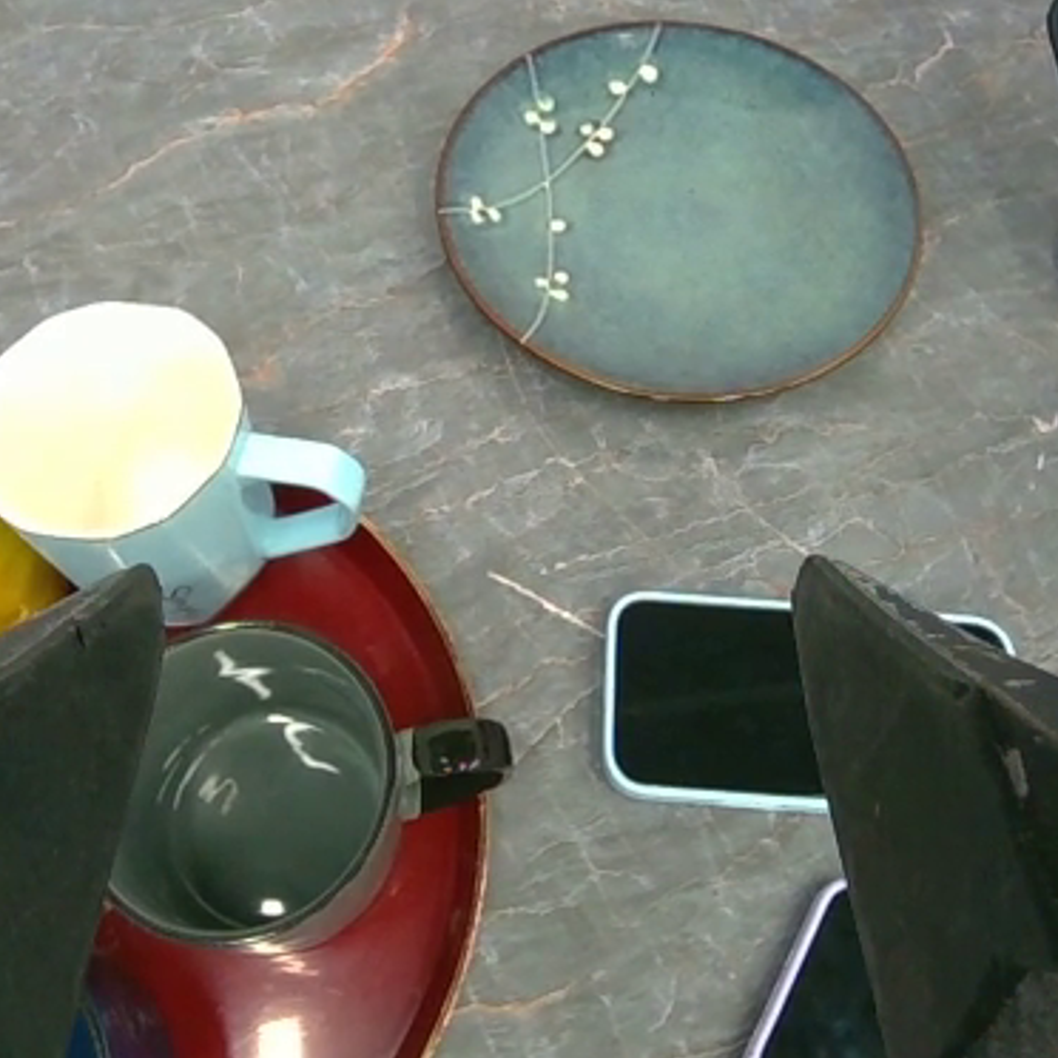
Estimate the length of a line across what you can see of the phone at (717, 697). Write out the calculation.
Physical size ≈ 7.4 cm
Endpoints: (711, 803), (724, 598)
Apparent size = √((724 − 711)² + (803 − 598)²) = 205 px
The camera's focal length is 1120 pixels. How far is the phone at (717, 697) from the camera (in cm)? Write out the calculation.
Distance from the camera = focal length × physical size ÷ apparent size = 1120 × 7.4 ÷ 205 = 40.4 cm
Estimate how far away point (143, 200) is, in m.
0.52
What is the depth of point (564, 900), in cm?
38.0
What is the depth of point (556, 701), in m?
0.41
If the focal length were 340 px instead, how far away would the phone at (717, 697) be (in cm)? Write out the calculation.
Distance from the camera = focal length × physical size ÷ apparent size = 340 × 7.4 ÷ 205 = 12.3 cm
